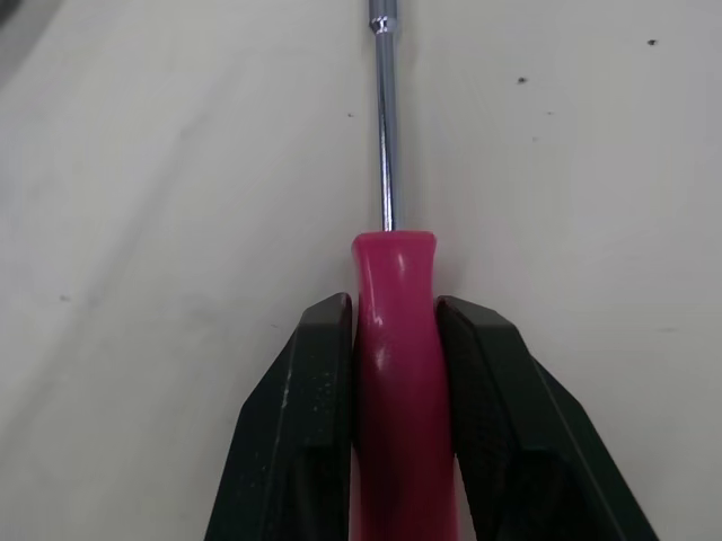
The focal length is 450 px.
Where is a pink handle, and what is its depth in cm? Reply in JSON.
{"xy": [404, 451], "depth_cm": 7.8}
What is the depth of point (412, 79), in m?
0.120
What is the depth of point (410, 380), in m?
0.081
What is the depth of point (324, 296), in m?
0.110
